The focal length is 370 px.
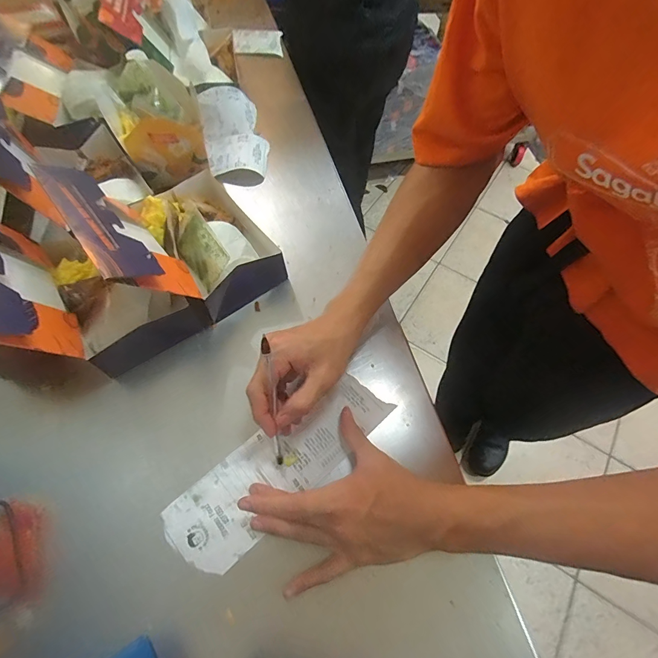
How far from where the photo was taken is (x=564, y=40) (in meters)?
0.238

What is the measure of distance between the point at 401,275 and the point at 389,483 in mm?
205

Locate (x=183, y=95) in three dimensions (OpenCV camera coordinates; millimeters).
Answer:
(-209, -335, 531)

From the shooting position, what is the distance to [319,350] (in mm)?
332

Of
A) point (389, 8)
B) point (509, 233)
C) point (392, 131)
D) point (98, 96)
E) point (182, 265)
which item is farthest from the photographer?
point (392, 131)

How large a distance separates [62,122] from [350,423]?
0.579 meters

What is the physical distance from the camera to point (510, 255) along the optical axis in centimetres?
57.2

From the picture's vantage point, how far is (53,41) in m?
0.595

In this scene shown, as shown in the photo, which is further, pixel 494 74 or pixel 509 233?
pixel 509 233

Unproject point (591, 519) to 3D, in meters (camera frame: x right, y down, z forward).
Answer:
(0.177, 0.128, 0.248)

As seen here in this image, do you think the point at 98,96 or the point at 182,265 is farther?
the point at 98,96

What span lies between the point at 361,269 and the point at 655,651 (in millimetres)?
1399

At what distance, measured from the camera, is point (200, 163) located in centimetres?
51.2

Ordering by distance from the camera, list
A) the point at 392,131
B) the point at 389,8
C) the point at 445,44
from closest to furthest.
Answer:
the point at 445,44, the point at 389,8, the point at 392,131

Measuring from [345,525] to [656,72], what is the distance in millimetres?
365

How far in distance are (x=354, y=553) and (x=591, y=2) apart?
0.417 metres

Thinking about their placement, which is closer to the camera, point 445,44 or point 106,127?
point 445,44

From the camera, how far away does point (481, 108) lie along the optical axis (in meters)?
0.329

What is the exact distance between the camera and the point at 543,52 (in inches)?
9.85

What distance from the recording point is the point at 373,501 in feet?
0.994

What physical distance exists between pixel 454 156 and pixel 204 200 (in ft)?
1.026

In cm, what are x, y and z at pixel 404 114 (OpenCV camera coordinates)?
(30.7, -86.9, 149.7)

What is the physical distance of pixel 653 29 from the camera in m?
0.210
